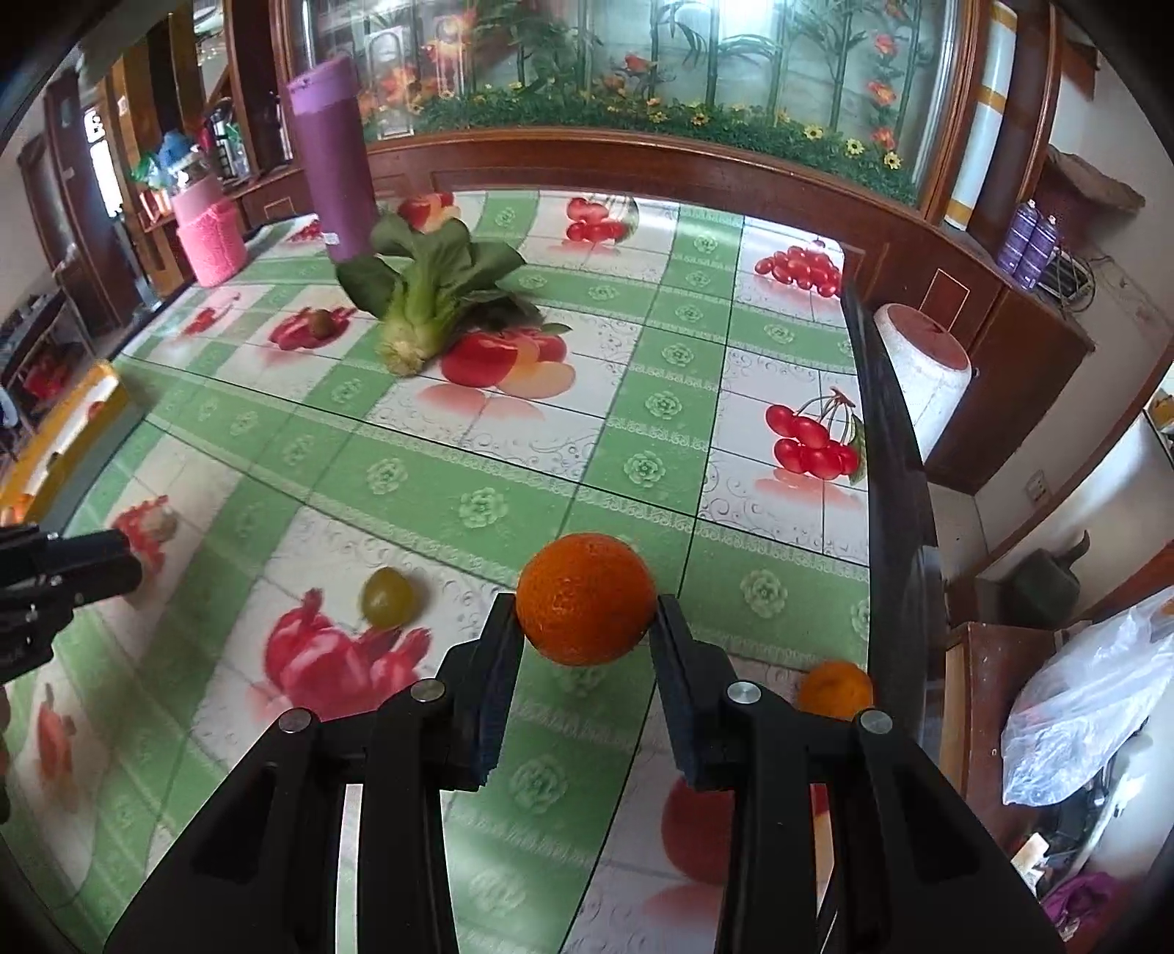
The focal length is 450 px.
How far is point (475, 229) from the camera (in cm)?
38.3
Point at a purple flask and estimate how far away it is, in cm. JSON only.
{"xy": [348, 233], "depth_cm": 34.4}
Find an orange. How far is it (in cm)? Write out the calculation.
Location: (585, 604)
Edges: (516, 599), (655, 599)
Size in pixels = 655 - 516 = 139 px
Actual size: about 3.3 cm
Depth = focal length * actual size / size in pixels = 450 * 3.3 / 139 = 10.7 cm
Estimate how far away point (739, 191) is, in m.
0.825
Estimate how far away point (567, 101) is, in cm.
79.5
